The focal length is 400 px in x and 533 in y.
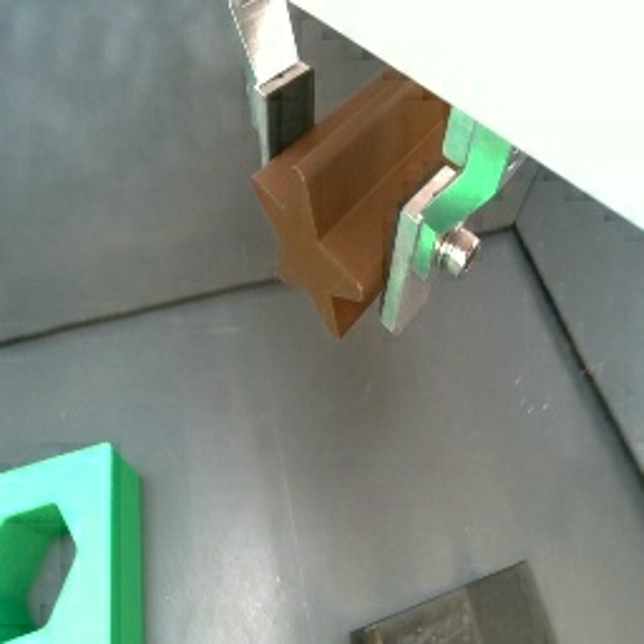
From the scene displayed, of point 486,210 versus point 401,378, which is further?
point 486,210

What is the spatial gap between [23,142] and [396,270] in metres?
0.304

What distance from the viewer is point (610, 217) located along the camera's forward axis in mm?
318

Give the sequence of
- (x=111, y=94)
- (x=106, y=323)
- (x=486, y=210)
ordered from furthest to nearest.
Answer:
1. (x=486, y=210)
2. (x=106, y=323)
3. (x=111, y=94)

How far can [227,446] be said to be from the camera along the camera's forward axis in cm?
28.8

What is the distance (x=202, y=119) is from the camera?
30.4cm

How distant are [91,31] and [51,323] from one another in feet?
0.557

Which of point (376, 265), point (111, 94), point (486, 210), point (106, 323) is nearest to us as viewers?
point (376, 265)

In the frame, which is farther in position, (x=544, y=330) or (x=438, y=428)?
(x=544, y=330)

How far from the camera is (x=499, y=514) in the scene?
0.273 meters

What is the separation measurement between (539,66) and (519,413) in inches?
11.20

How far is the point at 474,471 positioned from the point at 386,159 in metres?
0.211

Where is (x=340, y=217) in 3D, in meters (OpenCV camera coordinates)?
(0.009, -0.027, 0.135)

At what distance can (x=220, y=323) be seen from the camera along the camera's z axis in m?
0.330

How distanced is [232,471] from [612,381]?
291mm

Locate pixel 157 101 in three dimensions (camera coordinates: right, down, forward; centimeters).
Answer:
(-11.9, -12.6, 29.5)

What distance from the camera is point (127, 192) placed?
12.00 inches

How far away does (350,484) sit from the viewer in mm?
279

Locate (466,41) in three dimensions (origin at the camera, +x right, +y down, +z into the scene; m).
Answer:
(0.027, -0.037, 0.068)

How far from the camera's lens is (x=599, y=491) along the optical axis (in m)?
0.281

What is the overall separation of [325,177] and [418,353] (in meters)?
0.219

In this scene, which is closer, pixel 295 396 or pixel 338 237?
pixel 338 237

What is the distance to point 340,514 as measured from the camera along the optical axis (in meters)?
0.271
